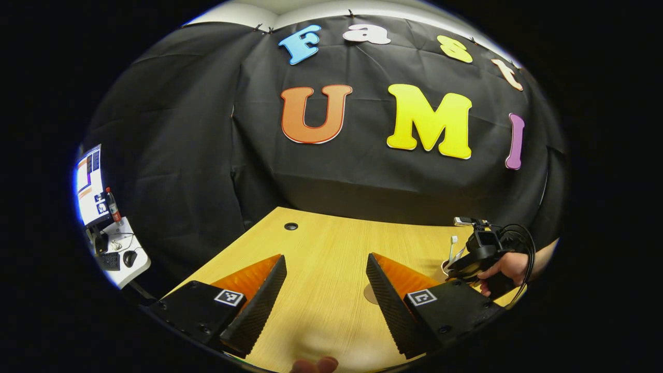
### Estimate depth: the spot at pixel (399, 89). In cm, please.
Approximately 46.3 cm

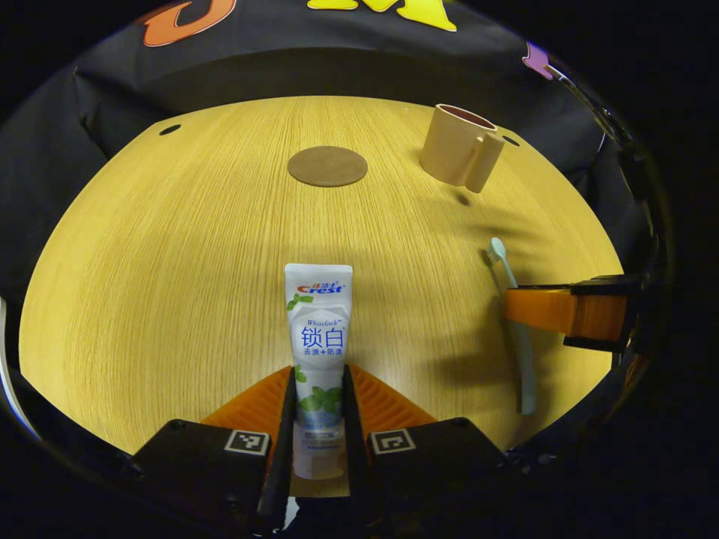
### Estimate depth: the spot at pixel (282, 390). In cm, please.
Approximately 10.7 cm

